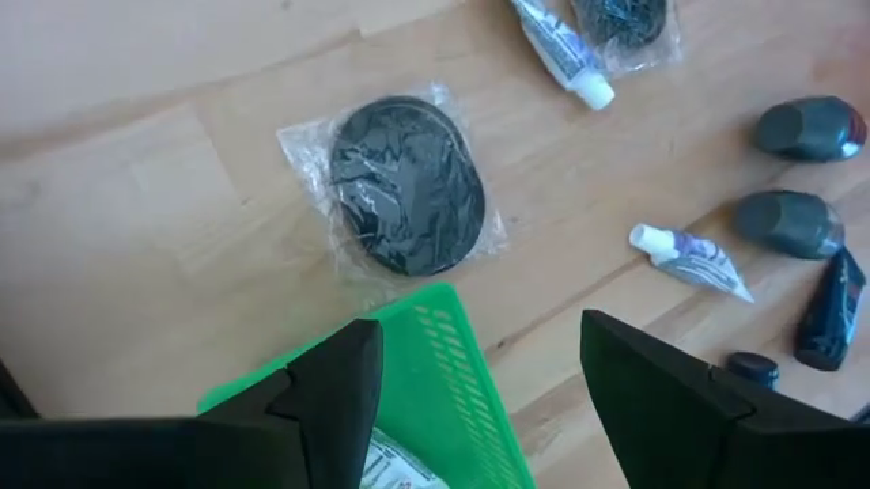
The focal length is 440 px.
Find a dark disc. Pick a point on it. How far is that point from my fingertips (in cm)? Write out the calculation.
Where the fingertips would meet: pixel (479, 326), depth ≈ 11.0 cm
Dark disc: pixel (405, 181), depth ≈ 23.7 cm
Forward = object depth − fingertip depth = 23.7 − 11.0 = 12.7 cm
Right of the fingertips ≈ -2.8 cm
Down from the fingertips ≈ -5.6 cm
Distance = √(forward² + right² + down²) = √(12.7² + (-2.8)² + (-5.6)²) = 14.2 cm
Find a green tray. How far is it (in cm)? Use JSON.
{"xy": [442, 414], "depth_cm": 25.7}
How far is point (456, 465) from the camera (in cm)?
26.3
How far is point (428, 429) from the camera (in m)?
0.26
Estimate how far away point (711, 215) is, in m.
0.32
